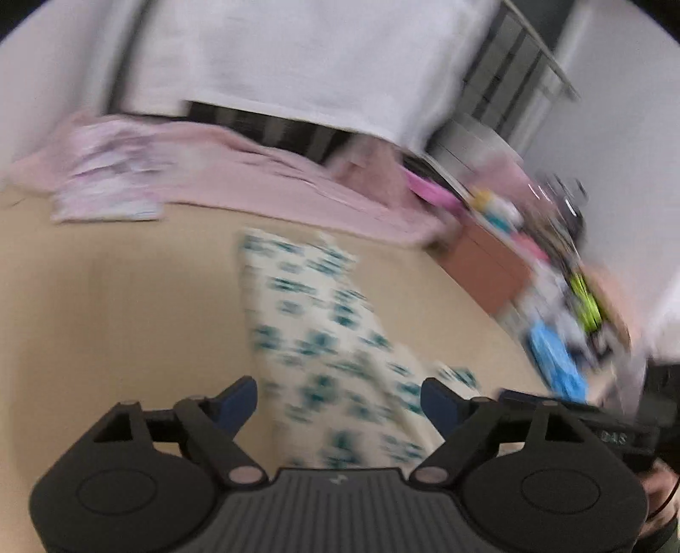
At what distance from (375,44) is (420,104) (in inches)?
8.58

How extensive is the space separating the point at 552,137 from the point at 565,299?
2.684ft

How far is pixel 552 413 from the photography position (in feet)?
0.256

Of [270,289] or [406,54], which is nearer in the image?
[270,289]

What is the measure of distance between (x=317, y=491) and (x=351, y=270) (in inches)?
16.70

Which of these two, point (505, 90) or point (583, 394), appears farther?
point (505, 90)

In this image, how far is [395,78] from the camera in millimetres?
613

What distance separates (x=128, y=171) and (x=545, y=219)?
0.896 m

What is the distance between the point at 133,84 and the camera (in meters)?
0.408

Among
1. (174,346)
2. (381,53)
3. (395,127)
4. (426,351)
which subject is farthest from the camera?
(395,127)

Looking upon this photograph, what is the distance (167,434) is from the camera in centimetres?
7.6

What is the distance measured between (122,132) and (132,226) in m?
0.144

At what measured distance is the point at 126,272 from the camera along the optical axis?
0.868 ft

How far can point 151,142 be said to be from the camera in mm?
349

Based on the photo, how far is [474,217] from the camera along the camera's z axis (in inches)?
24.60

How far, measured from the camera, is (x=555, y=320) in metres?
0.573

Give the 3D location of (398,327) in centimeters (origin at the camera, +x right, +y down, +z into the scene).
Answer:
(7.3, 2.6, 39.6)

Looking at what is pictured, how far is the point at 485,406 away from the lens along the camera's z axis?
9.0 centimetres

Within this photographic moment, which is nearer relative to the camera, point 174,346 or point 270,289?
point 174,346

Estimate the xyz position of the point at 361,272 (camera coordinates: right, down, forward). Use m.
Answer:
(0.030, -0.052, 0.474)

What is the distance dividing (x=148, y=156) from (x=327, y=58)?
1.520ft

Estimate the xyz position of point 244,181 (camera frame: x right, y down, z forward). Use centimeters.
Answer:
(-17.9, -23.2, 53.1)

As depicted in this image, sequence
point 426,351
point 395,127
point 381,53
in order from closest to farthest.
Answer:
point 426,351, point 381,53, point 395,127
